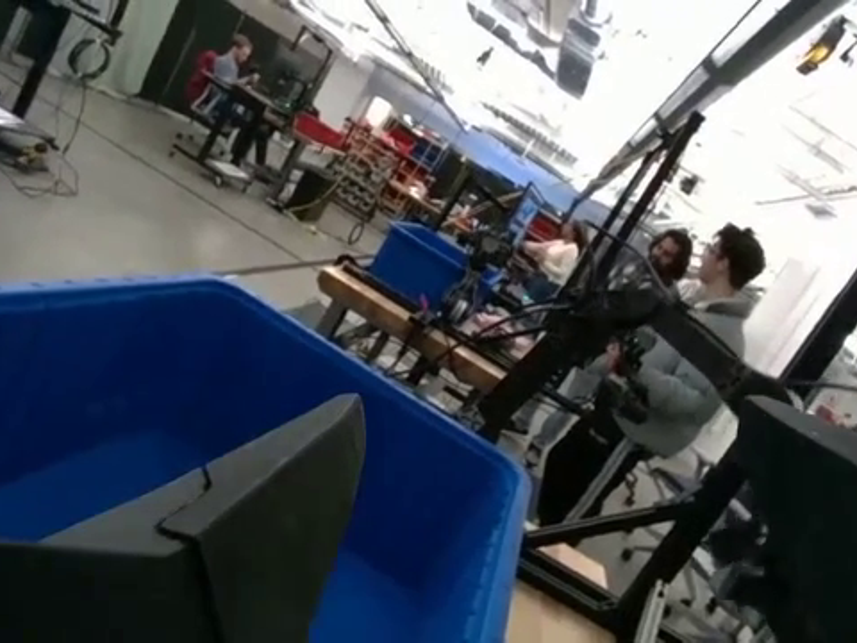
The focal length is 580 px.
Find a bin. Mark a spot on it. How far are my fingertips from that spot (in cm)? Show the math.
Where the fingertips would meet: pixel (566, 427), depth: about 11.0 cm
Bin: pixel (420, 259), depth: about 229.8 cm
Ahead = object depth - fingertip depth = 229.8 - 11.0 = 218.8 cm
Right of the fingertips: about -37.6 cm
Down from the fingertips: about -28.2 cm
Straight-line distance = sqrt(ahead^2 + right^2 + down^2) = sqrt(218.8^2 + (-37.6)^2 + (-28.2)^2) = 223.8 cm
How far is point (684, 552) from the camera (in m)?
0.885
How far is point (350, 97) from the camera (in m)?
6.007
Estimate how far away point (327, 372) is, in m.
0.702
